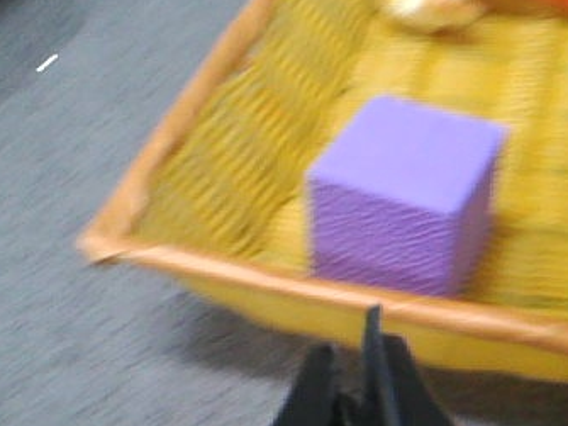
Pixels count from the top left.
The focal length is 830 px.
Now find how far the point at (365, 370) is from the yellow basket located at (229, 129). Measure in centimeters.
27.9 centimeters
How far is the yellow basket located at (229, 129) from me, looking through this camera? Measure in centimeters.
The camera is 37.6 centimeters from the yellow basket located at (229, 129).
How much is the distance from the point at (353, 214) to the point at (178, 252)? Measure in centimeters.
That's roughly 6.9 centimeters.
So which is further, the point at (504, 73) or the point at (178, 252)?
The point at (504, 73), it's more distant.
how far away is the point at (75, 67) from the point at (504, 73)
Measure in centimeters.
Roughly 25.4 centimeters in a straight line.
Please tell me whether the point at (75, 67) or the point at (353, 214) is farther from the camera.
The point at (75, 67) is farther.
Determine whether the point at (365, 370) is located at a distance greater than 8 centimeters from the camera. (Y/N)
Y.
What depth would a depth sensor at the camera report for the point at (207, 129)? Measure in centimeters.
Roughly 36.3 centimeters from the viewpoint.
